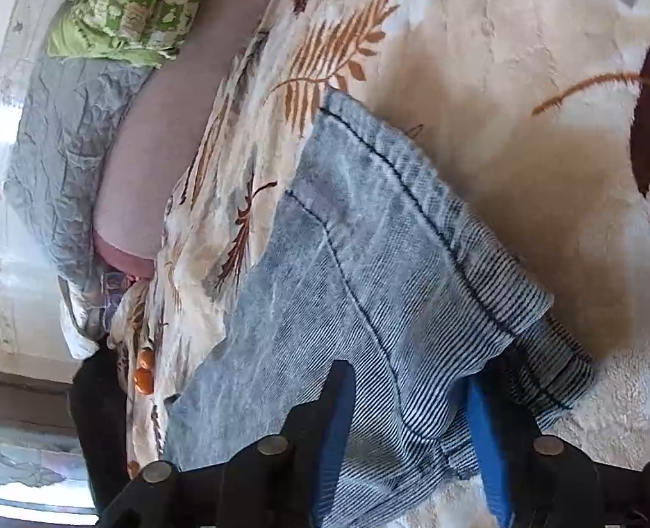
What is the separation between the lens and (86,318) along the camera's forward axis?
0.914 meters

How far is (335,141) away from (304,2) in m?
0.288

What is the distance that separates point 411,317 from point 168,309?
540mm

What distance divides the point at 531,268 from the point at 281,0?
0.512m

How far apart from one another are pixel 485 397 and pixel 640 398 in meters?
0.046

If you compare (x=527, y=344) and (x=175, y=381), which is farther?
(x=175, y=381)

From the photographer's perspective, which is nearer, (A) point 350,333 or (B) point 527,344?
(B) point 527,344

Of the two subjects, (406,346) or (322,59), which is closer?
(406,346)

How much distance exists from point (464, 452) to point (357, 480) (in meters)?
0.050

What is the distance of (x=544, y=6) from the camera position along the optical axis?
11.6cm

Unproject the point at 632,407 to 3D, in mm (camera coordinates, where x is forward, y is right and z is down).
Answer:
(79, 82, 41)

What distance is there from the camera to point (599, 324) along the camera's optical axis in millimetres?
90

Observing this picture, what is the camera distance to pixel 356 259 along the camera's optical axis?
0.170 metres

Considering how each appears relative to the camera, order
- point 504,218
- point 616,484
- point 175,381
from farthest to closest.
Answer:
1. point 175,381
2. point 504,218
3. point 616,484

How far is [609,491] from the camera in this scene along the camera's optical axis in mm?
55

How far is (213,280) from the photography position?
1.281ft

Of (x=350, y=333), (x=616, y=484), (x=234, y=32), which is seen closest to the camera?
(x=616, y=484)

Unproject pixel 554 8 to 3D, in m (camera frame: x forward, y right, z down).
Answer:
(0.111, 0.084, -0.103)

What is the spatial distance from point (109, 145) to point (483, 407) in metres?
0.811

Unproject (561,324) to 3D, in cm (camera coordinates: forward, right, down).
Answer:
(10.0, 6.9, 1.8)

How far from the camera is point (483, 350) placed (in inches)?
3.95

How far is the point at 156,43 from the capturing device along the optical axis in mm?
503

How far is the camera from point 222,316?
0.358 metres
